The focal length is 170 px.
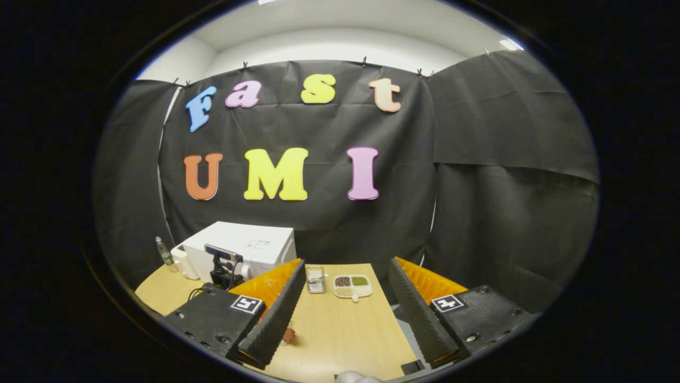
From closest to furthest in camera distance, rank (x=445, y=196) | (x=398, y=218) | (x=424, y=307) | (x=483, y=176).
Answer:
1. (x=424, y=307)
2. (x=483, y=176)
3. (x=445, y=196)
4. (x=398, y=218)

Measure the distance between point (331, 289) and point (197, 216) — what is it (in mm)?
938

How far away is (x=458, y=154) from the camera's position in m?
0.677

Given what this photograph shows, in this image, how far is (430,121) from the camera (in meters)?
0.820

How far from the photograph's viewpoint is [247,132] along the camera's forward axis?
2.585ft

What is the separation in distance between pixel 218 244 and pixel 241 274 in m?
0.177

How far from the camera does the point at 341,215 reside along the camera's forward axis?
879 mm

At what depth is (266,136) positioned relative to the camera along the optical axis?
2.652 feet

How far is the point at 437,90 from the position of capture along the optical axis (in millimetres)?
720

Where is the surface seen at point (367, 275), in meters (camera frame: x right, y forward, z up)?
(0.123, 0.717, -0.426)

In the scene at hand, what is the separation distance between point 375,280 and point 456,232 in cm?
47.8

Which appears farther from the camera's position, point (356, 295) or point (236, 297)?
point (356, 295)

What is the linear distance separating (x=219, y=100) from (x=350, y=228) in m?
1.220

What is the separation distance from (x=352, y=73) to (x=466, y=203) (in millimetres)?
1042

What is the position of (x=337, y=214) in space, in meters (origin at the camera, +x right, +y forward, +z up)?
(-0.024, 0.875, -0.113)

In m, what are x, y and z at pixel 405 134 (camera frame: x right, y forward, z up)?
(0.352, 0.843, 0.378)

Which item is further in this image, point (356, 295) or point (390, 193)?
point (390, 193)

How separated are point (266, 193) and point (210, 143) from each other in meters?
0.514

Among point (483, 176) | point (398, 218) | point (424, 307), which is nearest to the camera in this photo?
point (424, 307)

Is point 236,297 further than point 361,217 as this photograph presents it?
No

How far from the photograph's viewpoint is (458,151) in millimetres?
670

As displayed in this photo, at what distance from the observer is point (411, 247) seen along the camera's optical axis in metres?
0.929

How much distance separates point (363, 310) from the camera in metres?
0.485
